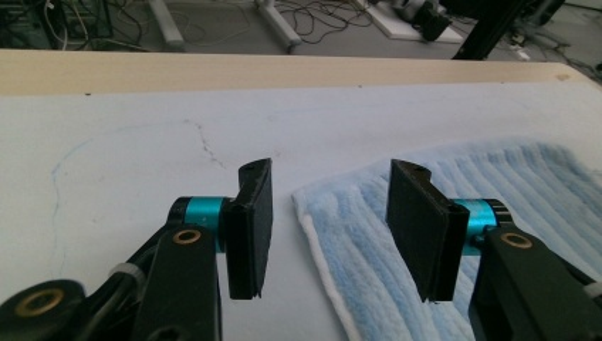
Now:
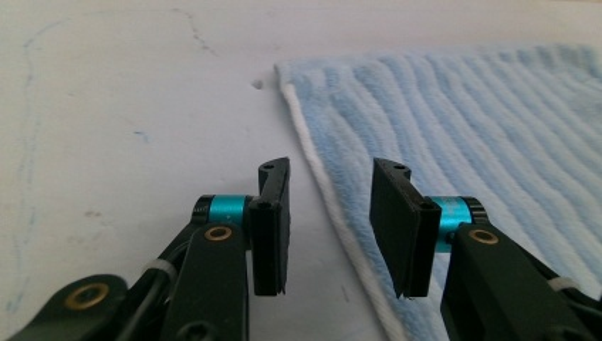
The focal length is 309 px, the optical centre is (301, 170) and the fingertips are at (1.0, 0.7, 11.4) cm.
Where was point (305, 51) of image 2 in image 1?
[305, 157]
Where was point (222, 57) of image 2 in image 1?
[229, 169]
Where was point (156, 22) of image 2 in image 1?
[169, 135]
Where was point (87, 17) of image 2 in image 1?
[107, 136]
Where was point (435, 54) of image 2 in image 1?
[431, 158]
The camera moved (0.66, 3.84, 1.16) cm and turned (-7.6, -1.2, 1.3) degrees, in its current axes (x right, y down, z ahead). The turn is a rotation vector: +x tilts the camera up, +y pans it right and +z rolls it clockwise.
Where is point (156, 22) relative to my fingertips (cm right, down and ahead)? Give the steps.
Match in image 1: (169, 135)
Lens distortion: small
With the camera's turn undone = (169, 135) rotated by (7.6, 1.2, -1.3) degrees = (172, 96)
Shift in y = 96 - 22 = 74 px
Pixels from centre = 96 - 170 = -74 px
Depth = (focal length × move down - pixels from centre × move ahead) / shift = (309 × 3.84 - (-74) × 1.16) / 74 = (1186.56 - (-85.84)) / 74 = 1272.4 / 74 = 17.2 cm
Right of the camera = (x - centre x) × depth / focal length = (156 - 301) × 17.2 / 309 = -8.1 cm
Down from the camera = (y - centre y) × depth / focal length = (22 - 170) × 17.2 / 309 = -8.2 cm
From the fingertips = (right, down, depth) - fingertips = (-8.1, -8.2, 17.2) - (1.0, 0.7, 11.4) = (-9.1, -8.9, 5.8) cm
Would closing now pinch that exact spot? no
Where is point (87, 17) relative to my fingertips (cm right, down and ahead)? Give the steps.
Match in image 1: (107, 136)
Lens distortion: small
With the camera's turn undone = (107, 136) rotated by (7.6, 1.2, -1.3) degrees = (110, 99)
Shift in y = 99 - 17 = 82 px
Pixels from centre = 99 - 170 = -71 px
Depth = (focal length × move down - pixels from centre × move ahead) / shift = (309 × 3.84 - (-71) × 1.16) / 82 = (1186.56 - (-82.36)) / 82 = 1268.92 / 82 = 15.5 cm
Right of the camera ≈ -10.9 cm
Down from the camera ≈ -7.7 cm
From the fingertips = (right, down, depth) - fingertips = (-10.9, -7.7, 15.5) - (1.0, 0.7, 11.4) = (-11.9, -8.4, 4.1) cm
Would closing now pinch that exact spot? no
